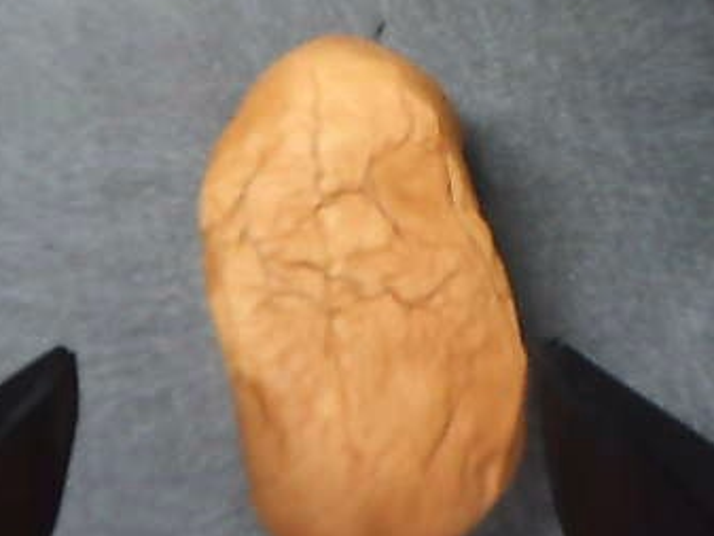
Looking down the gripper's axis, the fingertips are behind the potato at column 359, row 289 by 2.6 cm.
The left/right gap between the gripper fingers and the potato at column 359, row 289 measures 0.7 cm to the right.
